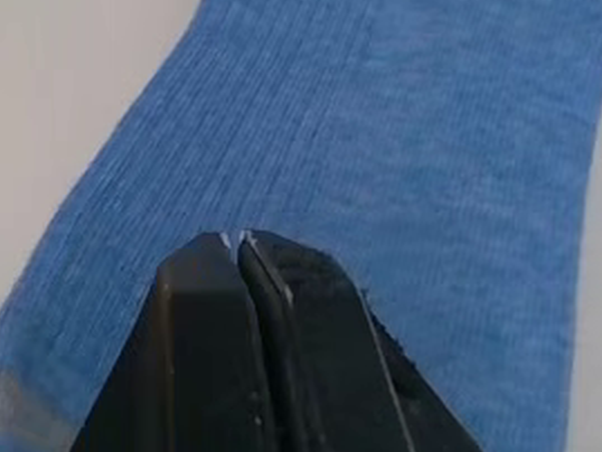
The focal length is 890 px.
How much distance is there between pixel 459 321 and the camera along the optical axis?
0.129m

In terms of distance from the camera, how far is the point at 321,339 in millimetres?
72

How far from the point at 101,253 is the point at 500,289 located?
0.057m

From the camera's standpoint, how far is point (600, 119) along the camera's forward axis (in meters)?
0.155

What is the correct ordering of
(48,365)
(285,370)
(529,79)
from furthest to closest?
(529,79)
(48,365)
(285,370)

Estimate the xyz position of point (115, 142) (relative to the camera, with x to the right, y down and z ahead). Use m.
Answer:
(-0.031, -0.014, 0.145)

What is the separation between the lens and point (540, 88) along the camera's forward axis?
0.152m

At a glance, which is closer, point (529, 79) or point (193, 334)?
point (193, 334)

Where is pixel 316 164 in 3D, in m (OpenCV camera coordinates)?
(0.002, -0.010, 0.143)

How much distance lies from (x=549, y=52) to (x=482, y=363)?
5.9 cm

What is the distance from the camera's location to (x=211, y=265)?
82mm

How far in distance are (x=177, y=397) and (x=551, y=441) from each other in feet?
0.247

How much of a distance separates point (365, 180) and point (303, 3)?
0.042m

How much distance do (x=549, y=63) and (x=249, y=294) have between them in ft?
0.307

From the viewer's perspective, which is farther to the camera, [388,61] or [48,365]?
[388,61]

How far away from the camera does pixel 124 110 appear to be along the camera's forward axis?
0.159m

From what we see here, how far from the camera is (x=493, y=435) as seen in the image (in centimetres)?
12.3

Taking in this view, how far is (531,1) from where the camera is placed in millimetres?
162

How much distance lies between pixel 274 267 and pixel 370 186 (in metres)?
0.061

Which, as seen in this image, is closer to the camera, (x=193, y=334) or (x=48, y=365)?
(x=193, y=334)

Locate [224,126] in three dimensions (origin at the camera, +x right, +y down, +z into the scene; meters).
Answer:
(-0.013, -0.017, 0.146)

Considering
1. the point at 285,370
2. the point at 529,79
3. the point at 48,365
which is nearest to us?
the point at 285,370

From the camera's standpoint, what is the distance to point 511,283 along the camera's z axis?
0.435 ft
